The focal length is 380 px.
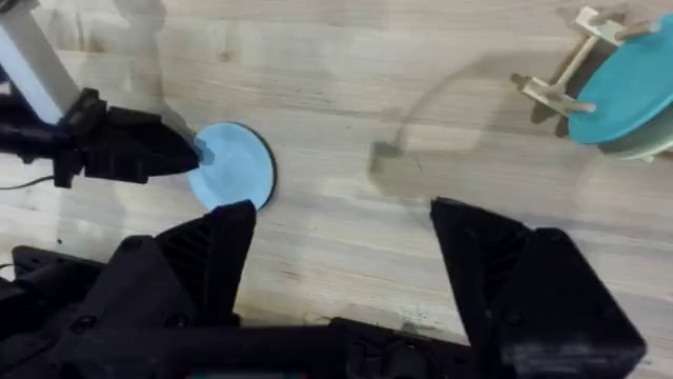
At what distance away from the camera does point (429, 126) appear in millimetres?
396

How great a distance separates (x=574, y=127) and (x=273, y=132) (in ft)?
0.98

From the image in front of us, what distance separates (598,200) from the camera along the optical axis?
37.1cm

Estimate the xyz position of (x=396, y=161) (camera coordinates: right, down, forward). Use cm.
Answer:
(6.0, -2.4, 41.2)

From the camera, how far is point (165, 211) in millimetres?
502

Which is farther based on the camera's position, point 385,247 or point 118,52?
point 118,52

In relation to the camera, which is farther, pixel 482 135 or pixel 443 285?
pixel 443 285

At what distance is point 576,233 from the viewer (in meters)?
0.38

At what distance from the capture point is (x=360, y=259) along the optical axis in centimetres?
44.7

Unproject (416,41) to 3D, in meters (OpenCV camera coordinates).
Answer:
(0.075, -0.142, 0.382)

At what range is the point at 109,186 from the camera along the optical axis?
51.7 centimetres

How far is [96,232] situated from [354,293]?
0.38m

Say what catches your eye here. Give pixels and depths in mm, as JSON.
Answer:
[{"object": "teal plate", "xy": [623, 94], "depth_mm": 292}, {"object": "sky blue plate", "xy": [233, 166], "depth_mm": 458}]

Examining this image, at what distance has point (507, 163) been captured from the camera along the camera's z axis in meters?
0.39

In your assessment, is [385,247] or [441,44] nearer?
[441,44]

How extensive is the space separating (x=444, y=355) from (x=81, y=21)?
23.25 inches

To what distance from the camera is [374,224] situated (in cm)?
43.3

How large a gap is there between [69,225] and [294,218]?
0.35 metres
